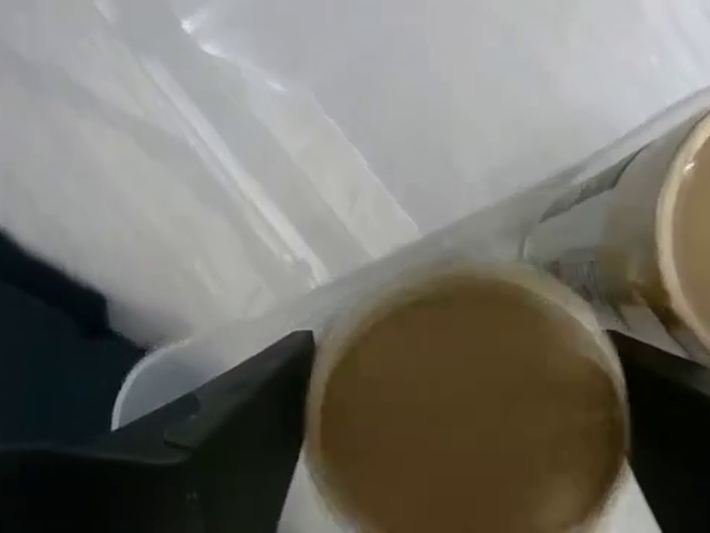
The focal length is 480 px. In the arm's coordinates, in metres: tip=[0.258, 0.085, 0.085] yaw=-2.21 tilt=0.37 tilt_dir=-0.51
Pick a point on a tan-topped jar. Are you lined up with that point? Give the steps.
Tan-topped jar: pixel (468, 400)
Where the gripper would land: (460, 349)
Gap right in the picture ≈ 0.001 m
Gap up in the picture ≈ -0.006 m
Picture right, in the arm's axes = (cos(yaw), sin(yaw)) = (cos(-2.21), sin(-2.21)) = (-0.597, -0.803)
Picture up, in the arm's axes = (-sin(yaw), cos(yaw)) = (0.803, -0.597)
Move = gap right * picture right + gap up * picture up = 0.001 * (-0.597, -0.803) + (-0.006) * (0.803, -0.597) = (-0.005, 0.003) m
Target = tip + move = (0.258, 0.085) + (-0.005, 0.003) = (0.253, 0.088) m
Length of the move = sqrt((-0.005)^2 + 0.003^2) = 0.006 m
Lined up (within 0.02 m)? 0.006 < 0.02, so yes
